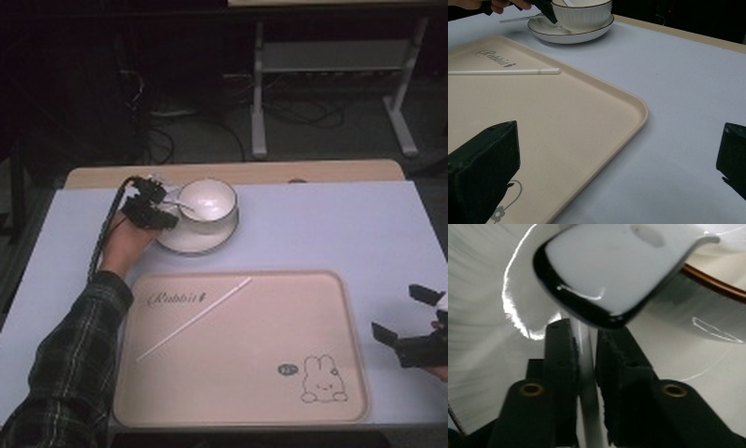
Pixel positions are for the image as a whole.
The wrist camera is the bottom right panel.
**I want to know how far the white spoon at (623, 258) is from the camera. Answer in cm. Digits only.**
4.5

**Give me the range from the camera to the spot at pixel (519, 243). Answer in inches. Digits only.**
5.2

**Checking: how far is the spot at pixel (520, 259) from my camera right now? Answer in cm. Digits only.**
13.1

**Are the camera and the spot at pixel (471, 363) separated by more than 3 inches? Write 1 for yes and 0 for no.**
1

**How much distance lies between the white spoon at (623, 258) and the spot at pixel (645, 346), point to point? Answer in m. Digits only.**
0.087

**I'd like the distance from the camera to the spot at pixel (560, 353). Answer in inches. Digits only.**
3.3

